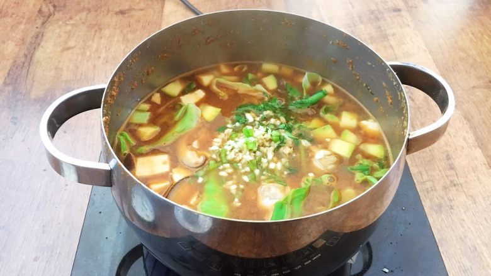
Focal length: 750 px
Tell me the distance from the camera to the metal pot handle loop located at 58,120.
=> The depth of the metal pot handle loop located at 58,120 is 59.2 cm.
